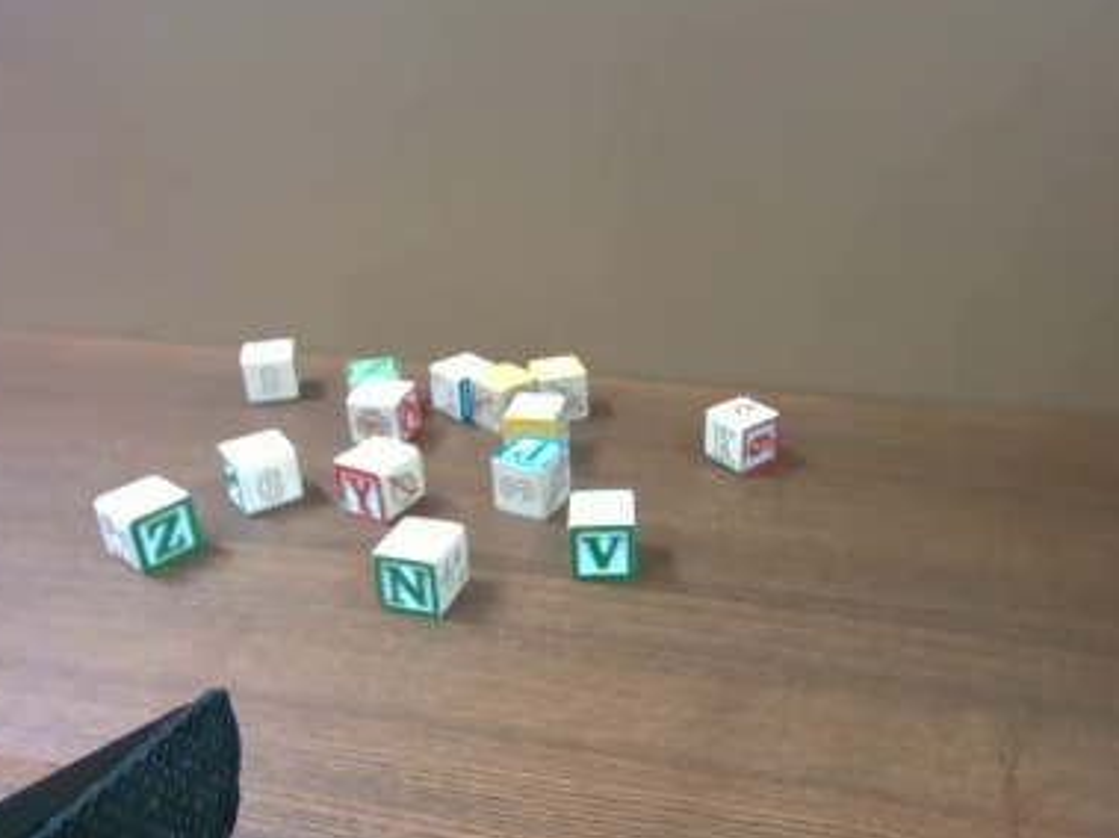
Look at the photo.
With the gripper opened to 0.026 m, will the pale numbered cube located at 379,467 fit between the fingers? No.
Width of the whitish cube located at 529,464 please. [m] About 0.037 m.
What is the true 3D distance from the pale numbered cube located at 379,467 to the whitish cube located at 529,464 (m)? About 0.074 m.
